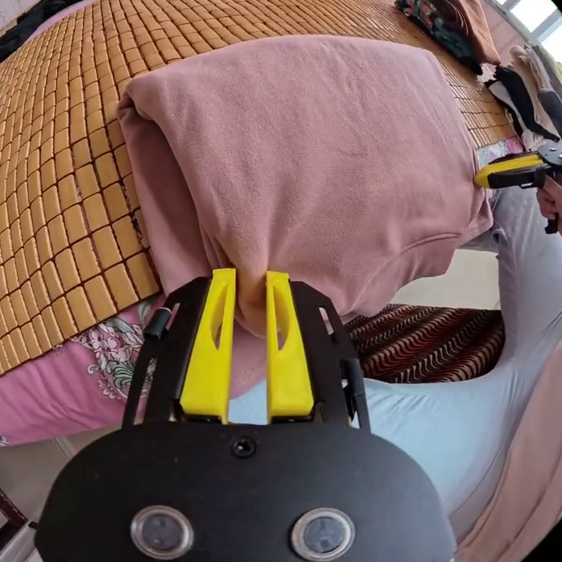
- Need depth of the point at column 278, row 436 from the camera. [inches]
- 2.0 inches, roughly.
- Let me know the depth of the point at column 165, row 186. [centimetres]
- The camera is 17.3 centimetres from the point at column 165, row 186.
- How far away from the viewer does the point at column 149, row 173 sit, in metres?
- The point at column 149, row 173 sits about 0.170 metres away.
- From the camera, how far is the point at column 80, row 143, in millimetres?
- About 165 millimetres from the camera.
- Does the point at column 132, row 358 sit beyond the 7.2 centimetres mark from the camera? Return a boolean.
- true
